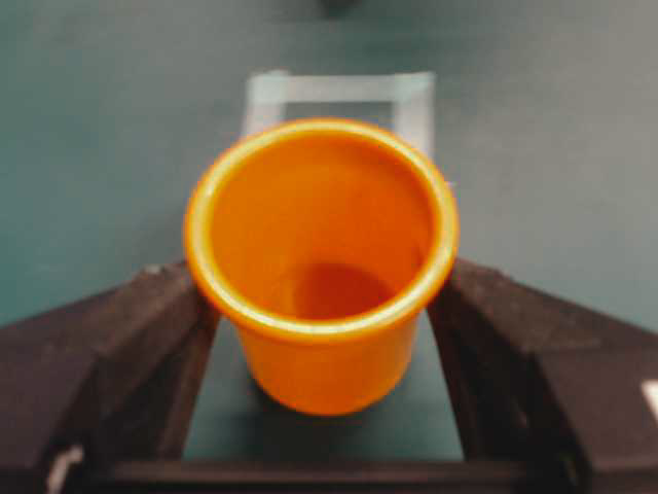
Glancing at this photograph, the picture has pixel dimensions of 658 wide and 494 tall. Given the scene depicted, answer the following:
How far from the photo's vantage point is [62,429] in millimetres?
90

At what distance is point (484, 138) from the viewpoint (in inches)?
8.38

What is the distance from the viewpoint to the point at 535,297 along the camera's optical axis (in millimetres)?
120

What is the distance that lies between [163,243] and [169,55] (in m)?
0.08

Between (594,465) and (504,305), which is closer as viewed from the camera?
(594,465)

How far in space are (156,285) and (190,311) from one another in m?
0.01

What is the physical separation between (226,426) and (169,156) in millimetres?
93

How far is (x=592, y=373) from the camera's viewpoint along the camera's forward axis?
0.291ft

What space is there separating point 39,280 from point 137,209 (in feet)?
0.12

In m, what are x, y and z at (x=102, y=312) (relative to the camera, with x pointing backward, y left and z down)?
(-0.113, 0.037, 0.012)

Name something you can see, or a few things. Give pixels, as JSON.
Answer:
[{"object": "cup", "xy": [321, 258]}]

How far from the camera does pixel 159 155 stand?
0.22m

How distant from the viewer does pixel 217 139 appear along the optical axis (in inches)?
8.71

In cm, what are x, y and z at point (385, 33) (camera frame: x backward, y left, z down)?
(-24.1, -2.5, -7.7)

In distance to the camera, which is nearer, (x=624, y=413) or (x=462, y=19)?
(x=624, y=413)

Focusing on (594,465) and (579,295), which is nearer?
(594,465)

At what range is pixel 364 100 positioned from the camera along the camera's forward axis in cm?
22.5

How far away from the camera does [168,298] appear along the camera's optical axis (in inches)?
4.98
